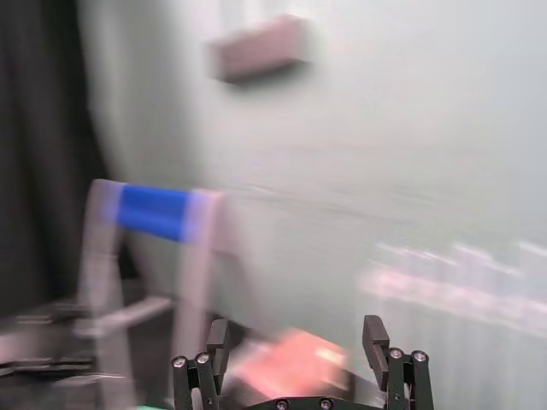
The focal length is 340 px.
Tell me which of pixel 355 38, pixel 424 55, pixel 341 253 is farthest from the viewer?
pixel 341 253

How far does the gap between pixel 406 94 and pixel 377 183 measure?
173 millimetres

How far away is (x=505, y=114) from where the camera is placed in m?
0.512

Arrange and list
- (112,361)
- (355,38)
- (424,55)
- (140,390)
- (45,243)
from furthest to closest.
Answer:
1. (45,243)
2. (355,38)
3. (424,55)
4. (112,361)
5. (140,390)

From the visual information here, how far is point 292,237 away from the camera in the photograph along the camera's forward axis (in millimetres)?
861

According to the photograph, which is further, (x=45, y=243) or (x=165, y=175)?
(x=165, y=175)

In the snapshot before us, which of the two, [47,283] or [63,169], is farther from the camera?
[47,283]

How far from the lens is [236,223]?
100.1cm

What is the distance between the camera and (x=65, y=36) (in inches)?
35.07

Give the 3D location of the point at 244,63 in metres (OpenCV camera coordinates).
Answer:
(-0.079, -0.353, 0.806)

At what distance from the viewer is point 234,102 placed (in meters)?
0.900

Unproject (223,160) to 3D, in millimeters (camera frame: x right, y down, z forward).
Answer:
(-155, -147, 981)

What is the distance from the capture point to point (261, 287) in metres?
0.986

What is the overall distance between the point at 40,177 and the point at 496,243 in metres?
1.144

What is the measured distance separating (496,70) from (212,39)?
2.272 feet

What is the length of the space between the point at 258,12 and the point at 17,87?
2.298 ft

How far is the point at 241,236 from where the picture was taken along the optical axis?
99.8 cm

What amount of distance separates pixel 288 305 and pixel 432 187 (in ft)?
1.662

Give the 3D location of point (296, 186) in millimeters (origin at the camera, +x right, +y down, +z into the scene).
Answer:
(47, -58, 817)

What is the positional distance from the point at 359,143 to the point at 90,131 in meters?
0.779

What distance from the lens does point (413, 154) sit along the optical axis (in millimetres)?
614

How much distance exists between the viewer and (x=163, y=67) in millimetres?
1081

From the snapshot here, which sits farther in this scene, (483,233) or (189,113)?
(189,113)
